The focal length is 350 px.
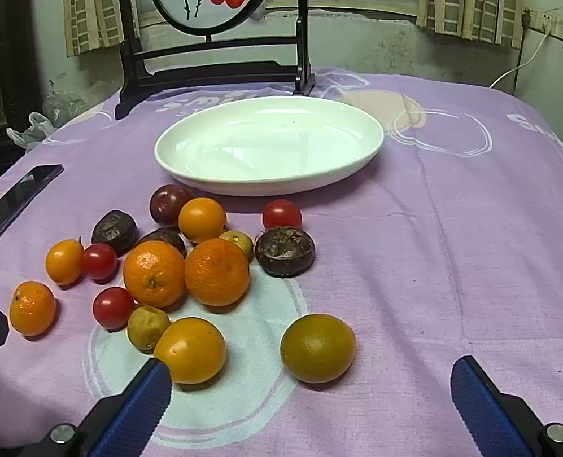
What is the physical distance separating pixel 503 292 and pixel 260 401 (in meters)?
0.187

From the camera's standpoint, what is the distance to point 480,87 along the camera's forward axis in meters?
0.595

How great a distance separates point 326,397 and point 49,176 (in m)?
0.462

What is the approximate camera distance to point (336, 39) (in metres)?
1.061

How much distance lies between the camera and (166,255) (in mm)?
221

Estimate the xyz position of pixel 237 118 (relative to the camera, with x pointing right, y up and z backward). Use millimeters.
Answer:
(-63, 155, -471)

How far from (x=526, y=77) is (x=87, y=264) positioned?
1.340 meters

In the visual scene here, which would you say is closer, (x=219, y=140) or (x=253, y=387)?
(x=253, y=387)

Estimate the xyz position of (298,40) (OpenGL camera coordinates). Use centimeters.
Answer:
(2.1, 31.1, -51.3)

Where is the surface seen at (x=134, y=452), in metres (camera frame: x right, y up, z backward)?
(-0.042, -0.059, -0.074)

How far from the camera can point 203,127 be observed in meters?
0.445

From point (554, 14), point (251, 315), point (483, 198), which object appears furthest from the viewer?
point (554, 14)

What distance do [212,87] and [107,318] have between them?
0.553 metres

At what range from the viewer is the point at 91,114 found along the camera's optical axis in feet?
1.964

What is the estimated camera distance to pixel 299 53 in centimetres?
52.5

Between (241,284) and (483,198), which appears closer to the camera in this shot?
(241,284)

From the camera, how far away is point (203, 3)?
0.514 metres

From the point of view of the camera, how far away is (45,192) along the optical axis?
39.1cm

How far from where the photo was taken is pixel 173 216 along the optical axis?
28.2 centimetres

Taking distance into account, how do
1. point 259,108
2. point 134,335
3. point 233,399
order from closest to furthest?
point 233,399 → point 134,335 → point 259,108

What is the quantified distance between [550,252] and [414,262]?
13.8 centimetres

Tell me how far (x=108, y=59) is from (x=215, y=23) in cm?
102.1

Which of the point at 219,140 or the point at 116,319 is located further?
the point at 219,140
